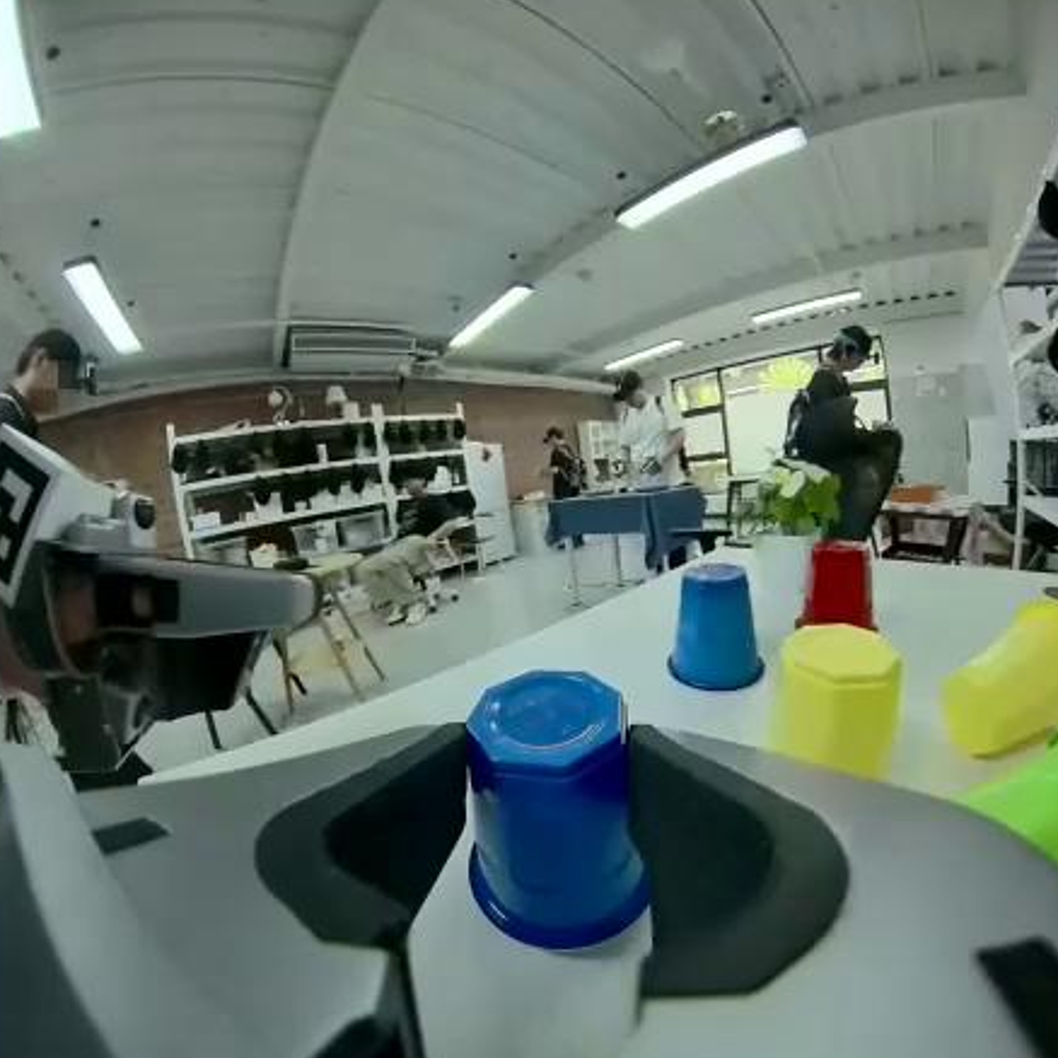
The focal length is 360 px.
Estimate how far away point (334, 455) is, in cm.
329.4
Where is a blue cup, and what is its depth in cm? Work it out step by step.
Pixel: (718, 643)
Endpoints: (677, 626), (752, 626)
Size in pixels = 752 - 677 = 75 px
Actual size: about 5.2 cm
Depth = focal length * actual size / size in pixels = 360 * 5.2 / 75 = 25.0 cm
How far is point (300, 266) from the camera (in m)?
2.051
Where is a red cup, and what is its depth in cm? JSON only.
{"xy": [841, 566], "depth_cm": 24.7}
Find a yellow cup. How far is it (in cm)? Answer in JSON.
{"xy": [841, 672], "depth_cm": 10.9}
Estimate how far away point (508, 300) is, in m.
2.699
